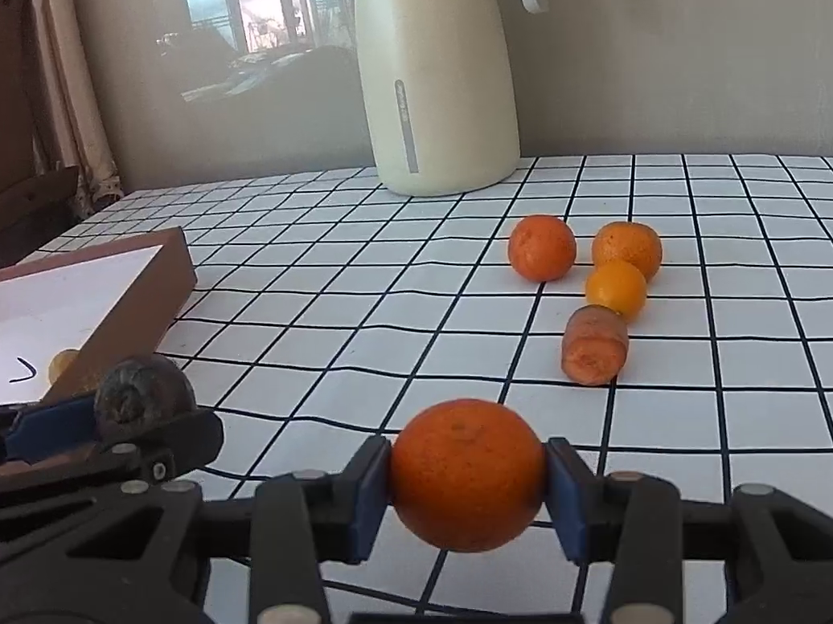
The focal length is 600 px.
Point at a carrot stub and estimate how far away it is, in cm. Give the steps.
Location: (596, 337)
Endpoints: (595, 305), (595, 385)
Size in the image = 385 - 305 = 80 px
True size ≈ 3.4 cm
Depth = focal length * true size / size in the image = 600 * 3.4 / 80 = 25.5 cm
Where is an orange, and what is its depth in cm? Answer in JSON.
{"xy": [466, 471], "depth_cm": 11.9}
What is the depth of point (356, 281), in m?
0.382
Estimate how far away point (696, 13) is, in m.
0.484
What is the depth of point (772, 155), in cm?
52.4
